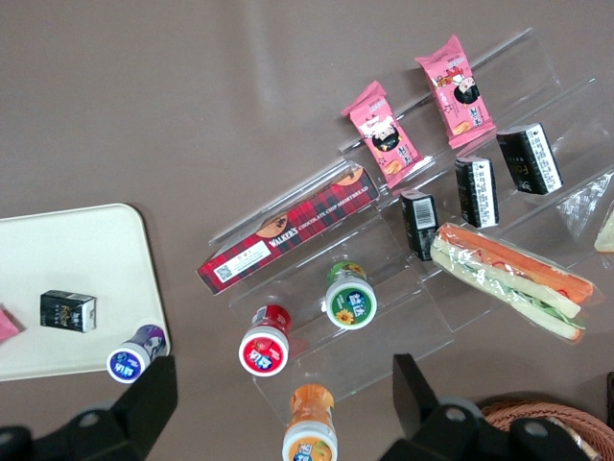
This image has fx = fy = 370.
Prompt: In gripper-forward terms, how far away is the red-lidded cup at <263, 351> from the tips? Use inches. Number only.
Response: 9.4

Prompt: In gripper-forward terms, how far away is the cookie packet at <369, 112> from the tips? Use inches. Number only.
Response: 12.7

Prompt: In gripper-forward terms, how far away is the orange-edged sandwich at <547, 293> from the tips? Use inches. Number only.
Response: 6.4

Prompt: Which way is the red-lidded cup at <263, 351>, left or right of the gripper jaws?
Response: left

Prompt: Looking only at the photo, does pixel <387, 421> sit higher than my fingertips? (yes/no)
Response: No.

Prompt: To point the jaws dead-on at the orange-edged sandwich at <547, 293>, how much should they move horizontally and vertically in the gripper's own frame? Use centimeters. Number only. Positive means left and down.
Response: -21.3, 2.2

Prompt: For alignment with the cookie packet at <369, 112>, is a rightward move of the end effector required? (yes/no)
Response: Yes.

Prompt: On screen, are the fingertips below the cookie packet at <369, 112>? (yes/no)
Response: Yes.

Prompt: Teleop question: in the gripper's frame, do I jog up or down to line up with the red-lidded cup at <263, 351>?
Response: down

